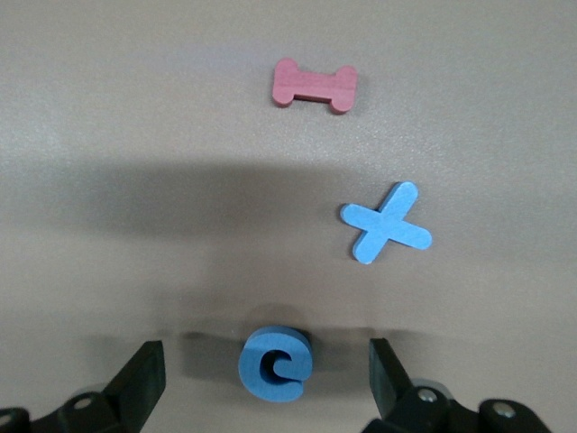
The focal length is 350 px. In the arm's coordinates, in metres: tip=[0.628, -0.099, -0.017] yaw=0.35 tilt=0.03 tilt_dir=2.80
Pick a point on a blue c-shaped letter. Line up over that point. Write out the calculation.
Blue c-shaped letter: at (277, 363)
Spot straight below the gripper: (267, 345)
Error right in the image ≈ 0.005 m
Error up in the image ≈ -0.001 m
Image right, in the arm's axes = (cos(yaw), sin(yaw)) = (cos(0.35), sin(0.35)) = (0.939, 0.343)
Image up, in the arm's axes = (-sin(yaw), cos(yaw)) = (-0.343, 0.939)
Move = error right × image right + error up × image up = 0.005 × (0.939, 0.343) + (-0.001) × (-0.343, 0.939) = (0.005, 0.001) m
New position = tip + move = (0.628, -0.099) + (0.005, 0.001) = (0.633, -0.098) m
Length of the move = √(0.005² + 0.001²) = 0.005 m
Already lined up (within 0.02 m)? 0.005 < 0.02, so yes
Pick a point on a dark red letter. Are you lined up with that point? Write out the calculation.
Dark red letter: at (315, 84)
Spot straight below the gripper: (267, 345)
Error right in the image ≈ 0.021 m
Error up in the image ≈ 0.113 m
Image right, in the arm's axes = (cos(yaw), sin(yaw)) = (cos(0.35), sin(0.35)) = (0.939, 0.343)
Image up, in the arm's axes = (-sin(yaw), cos(yaw)) = (-0.343, 0.939)
Move = error right × image right + error up × image up = 0.021 × (0.939, 0.343) + 0.113 × (-0.343, 0.939) = (-0.019, 0.113) m
New position = tip + move = (0.628, -0.099) + (-0.019, 0.113) = (0.609, 0.014) m
Length of the move = √((-0.019)² + 0.113²) = 0.115 m
Lined up (within 0.02 m)? 0.115 ≥ 0.02, so no
